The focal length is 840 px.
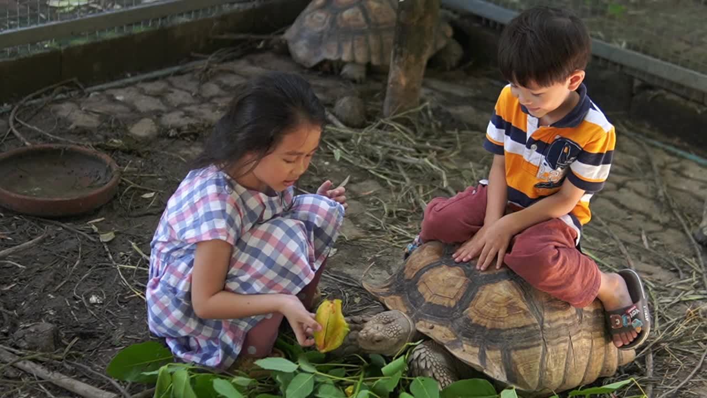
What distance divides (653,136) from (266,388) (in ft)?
12.2

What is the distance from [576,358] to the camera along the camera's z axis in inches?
116

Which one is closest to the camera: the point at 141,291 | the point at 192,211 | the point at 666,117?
the point at 192,211

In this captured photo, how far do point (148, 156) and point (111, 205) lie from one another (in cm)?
60

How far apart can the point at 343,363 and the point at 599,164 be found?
1.13 meters

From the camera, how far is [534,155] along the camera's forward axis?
9.89 ft

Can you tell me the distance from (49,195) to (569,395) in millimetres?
2543

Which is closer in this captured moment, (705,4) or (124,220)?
(124,220)

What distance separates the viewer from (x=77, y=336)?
314 centimetres

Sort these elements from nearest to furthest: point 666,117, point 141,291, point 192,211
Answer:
point 192,211
point 141,291
point 666,117

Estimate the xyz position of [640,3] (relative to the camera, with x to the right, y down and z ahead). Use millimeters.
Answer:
(2074, -1411, 6102)

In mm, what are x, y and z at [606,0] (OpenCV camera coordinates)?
(1811, -1423, 6051)

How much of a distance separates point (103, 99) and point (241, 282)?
2.90m

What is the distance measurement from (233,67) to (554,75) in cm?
354

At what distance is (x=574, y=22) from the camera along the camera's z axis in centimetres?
269

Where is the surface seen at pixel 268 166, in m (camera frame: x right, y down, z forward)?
(-0.27, -0.10, 2.64)

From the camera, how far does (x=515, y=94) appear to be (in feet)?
9.35

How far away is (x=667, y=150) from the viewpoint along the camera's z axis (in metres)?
5.41

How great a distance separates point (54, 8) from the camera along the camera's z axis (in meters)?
5.02

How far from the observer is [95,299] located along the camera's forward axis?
3.38 metres

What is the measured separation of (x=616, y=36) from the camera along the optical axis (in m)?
5.89

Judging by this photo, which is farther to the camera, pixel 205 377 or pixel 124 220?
pixel 124 220

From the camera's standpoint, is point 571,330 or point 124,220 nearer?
point 571,330
